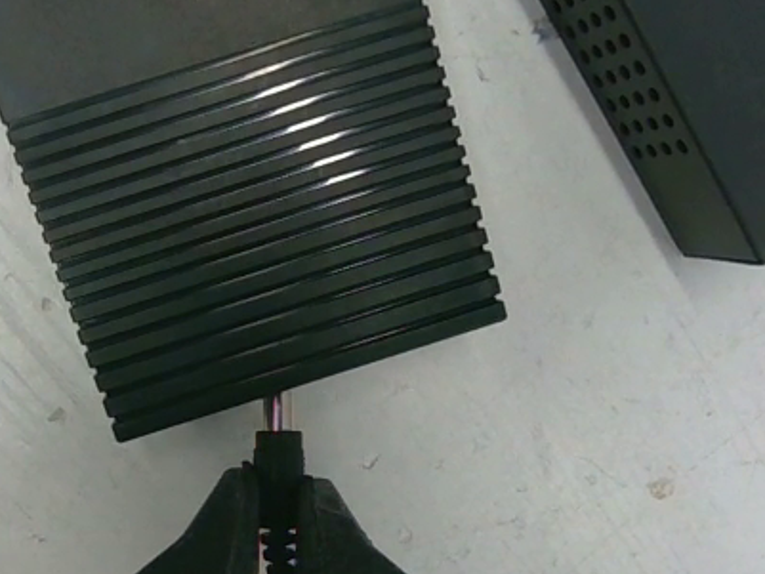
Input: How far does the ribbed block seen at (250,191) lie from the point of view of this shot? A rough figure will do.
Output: about 12 centimetres
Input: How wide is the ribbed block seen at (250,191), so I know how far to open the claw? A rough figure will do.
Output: about 6 centimetres
